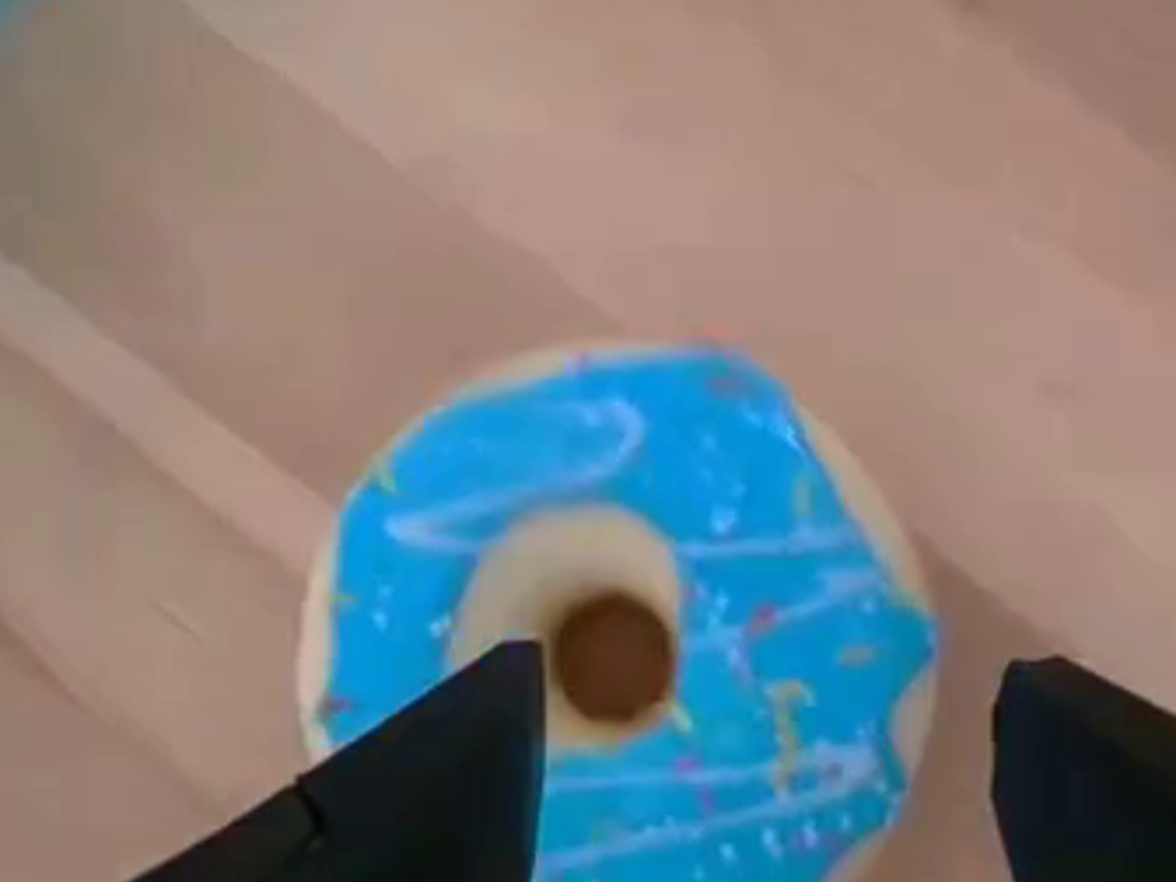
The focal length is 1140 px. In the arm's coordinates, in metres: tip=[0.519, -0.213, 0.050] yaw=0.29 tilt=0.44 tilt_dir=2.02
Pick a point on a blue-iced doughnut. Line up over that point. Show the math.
Blue-iced doughnut: pixel (617, 652)
Where the gripper would land: (778, 669)
Error right in the image ≈ -0.020 m
Error up in the image ≈ 0.002 m
Image right, in the arm's axes = (cos(yaw), sin(yaw)) = (cos(0.29), sin(0.29)) = (0.958, 0.286)
Image up, in the arm's axes = (-sin(yaw), cos(yaw)) = (-0.286, 0.958)
Move = error right × image right + error up × image up = -0.020 × (0.958, 0.286) + 0.002 × (-0.286, 0.958) = (-0.020, -0.004) m
New position = tip + move = (0.519, -0.213) + (-0.020, -0.004) = (0.499, -0.217) m
Length of the move = √((-0.020)² + (-0.004)²) = 0.02040 m
Lined up to begin with (within 0.02 m)? 0.02040 ≥ 0.02, so no
